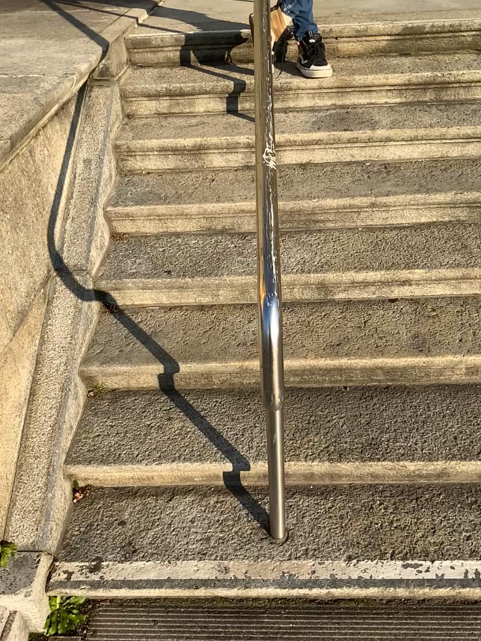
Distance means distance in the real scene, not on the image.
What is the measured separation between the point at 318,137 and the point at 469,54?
869mm

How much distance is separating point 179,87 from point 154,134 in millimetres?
276

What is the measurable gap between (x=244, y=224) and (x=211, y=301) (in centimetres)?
36

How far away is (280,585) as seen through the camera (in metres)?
1.52

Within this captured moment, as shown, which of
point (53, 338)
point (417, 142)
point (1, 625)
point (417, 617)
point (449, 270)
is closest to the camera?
point (1, 625)

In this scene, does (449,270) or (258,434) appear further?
(449,270)

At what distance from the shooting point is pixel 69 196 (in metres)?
2.07

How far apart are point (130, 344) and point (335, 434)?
73 cm

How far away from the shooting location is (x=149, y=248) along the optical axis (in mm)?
2164

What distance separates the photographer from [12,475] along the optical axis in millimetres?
1603

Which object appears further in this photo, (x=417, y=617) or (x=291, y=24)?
(x=291, y=24)

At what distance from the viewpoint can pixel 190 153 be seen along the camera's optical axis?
7.93ft

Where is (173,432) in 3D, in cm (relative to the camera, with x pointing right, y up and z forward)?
(-21, -34, 178)

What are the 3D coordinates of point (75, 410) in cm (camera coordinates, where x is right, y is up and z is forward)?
(-52, -28, 183)

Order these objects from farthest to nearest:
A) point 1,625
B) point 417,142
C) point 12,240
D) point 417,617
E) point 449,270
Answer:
point 417,142 → point 449,270 → point 12,240 → point 417,617 → point 1,625

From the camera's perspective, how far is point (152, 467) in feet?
5.60

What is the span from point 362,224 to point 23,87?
125 centimetres

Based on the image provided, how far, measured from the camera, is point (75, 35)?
98.3 inches

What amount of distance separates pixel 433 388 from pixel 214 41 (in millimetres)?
1934

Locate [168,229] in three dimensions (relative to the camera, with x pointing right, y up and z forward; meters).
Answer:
(-0.28, 0.35, 2.23)

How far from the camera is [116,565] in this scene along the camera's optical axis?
1552 mm

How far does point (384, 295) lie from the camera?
202 centimetres

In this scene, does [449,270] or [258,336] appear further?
[449,270]
